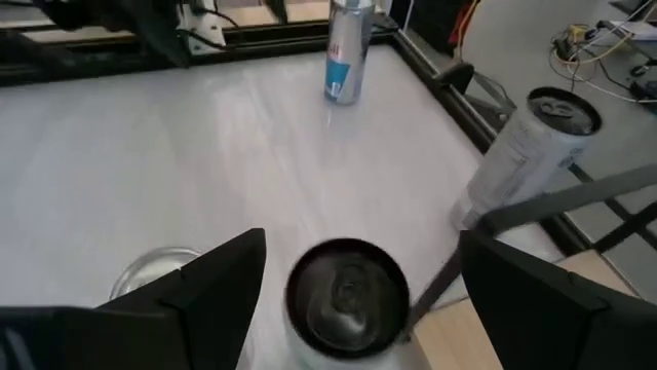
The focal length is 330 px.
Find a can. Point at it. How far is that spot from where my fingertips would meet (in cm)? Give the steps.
Where the fingertips would meet: at (365, 243), depth ≈ 10.9 cm
Can: at (550, 128), depth ≈ 23.6 cm
Forward = object depth - fingertip depth = 23.6 - 10.9 = 12.7 cm
Right of the fingertips ≈ 14.5 cm
Down from the fingertips ≈ -6.0 cm
Distance = √(forward² + right² + down²) = √(12.7² + 14.5² + (-6.0)²) = 20.2 cm
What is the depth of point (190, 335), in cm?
6.1
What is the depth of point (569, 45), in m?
2.449
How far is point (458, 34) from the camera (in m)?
2.100
